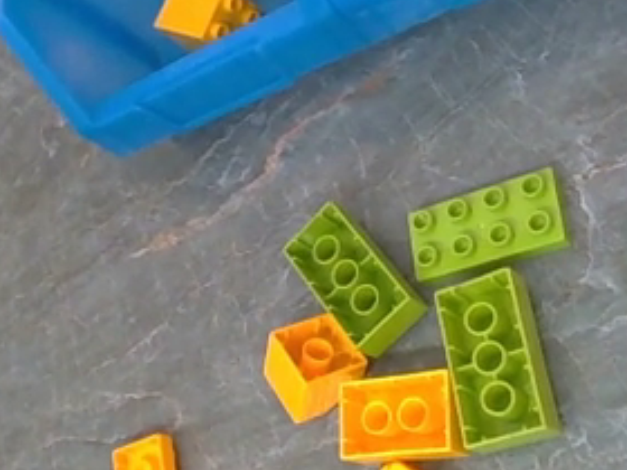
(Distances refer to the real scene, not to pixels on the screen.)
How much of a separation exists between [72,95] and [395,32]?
16.0cm

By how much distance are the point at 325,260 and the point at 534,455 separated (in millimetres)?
122

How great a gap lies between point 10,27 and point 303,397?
22.2cm

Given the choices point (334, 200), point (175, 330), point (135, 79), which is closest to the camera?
point (334, 200)

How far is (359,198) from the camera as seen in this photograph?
1.351ft

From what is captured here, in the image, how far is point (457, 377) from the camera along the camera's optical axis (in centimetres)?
33.5

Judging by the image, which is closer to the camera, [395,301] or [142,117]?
[395,301]

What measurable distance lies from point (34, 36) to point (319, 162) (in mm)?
150

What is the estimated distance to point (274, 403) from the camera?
40.0 centimetres

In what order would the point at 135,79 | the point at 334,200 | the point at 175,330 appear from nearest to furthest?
the point at 334,200 < the point at 175,330 < the point at 135,79

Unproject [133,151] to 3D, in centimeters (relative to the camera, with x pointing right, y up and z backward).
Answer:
(-9.6, 4.4, -47.0)

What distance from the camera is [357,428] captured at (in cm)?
35.3

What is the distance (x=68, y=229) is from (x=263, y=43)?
190 millimetres

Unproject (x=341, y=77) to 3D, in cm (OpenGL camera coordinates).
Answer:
(1.3, 7.6, -44.1)

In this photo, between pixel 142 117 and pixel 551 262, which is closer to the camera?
pixel 551 262

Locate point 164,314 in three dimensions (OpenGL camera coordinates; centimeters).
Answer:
(-7.8, -4.2, -45.5)

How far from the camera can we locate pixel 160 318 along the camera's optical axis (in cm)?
45.6

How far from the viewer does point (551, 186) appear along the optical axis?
0.352 m

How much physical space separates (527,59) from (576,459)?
172 millimetres

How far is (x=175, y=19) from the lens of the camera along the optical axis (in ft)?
1.530

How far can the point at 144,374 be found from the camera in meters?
0.450

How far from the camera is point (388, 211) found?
0.401 meters

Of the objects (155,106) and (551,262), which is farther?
(155,106)
